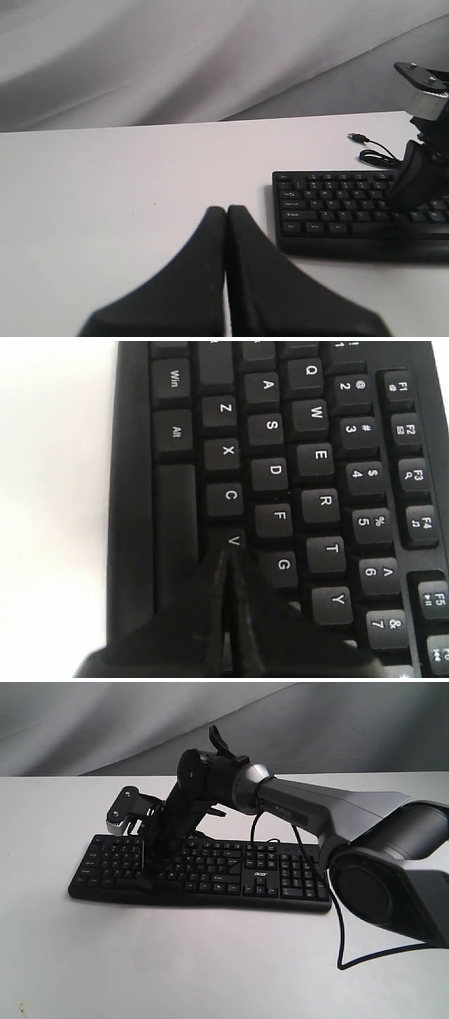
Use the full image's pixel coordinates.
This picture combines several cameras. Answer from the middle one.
The spot at pixel <411, 366> to the space bar seen at <175, 530>, how far? In centimeters, please. Leave out the unit. 12.3
How far from the spot at pixel <193, 486> is the spot at pixel <265, 426>? In centimeters, please. Leave out the unit. 3.9
Any idea how far the spot at pixel <367, 513> is from the spot at pixel <160, 562>? In centimeters, please. Leave out the unit. 8.3
Tell me the distance from the camera to the spot at pixel <407, 386>. In centimeters, please. Leave out the unit. 14.7
Depth of the space bar seen at <175, 530> from the viewer? In centimeters, please. Leave out the unit. 13.7
What is the distance between the spot at pixel <166, 562> and the spot at pixel <407, 386>, measured point to point? In centimeters, please. Leave out the unit. 12.4
Range to the spot at pixel <411, 366>? In centimeters, please. Leave out the unit. 15.1
What's the camera's distance to the spot at pixel <166, 562>? In centimeters, please. Leave out the unit. 13.6
